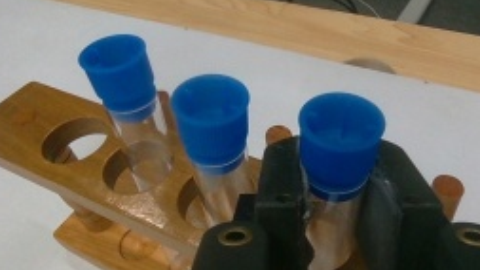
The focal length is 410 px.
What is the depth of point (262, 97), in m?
0.279
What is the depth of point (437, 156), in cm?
23.2
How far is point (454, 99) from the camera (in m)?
0.261
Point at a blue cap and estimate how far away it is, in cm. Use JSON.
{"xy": [342, 120], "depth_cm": 7.1}
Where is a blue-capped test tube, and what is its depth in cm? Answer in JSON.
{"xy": [112, 61], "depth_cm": 10.4}
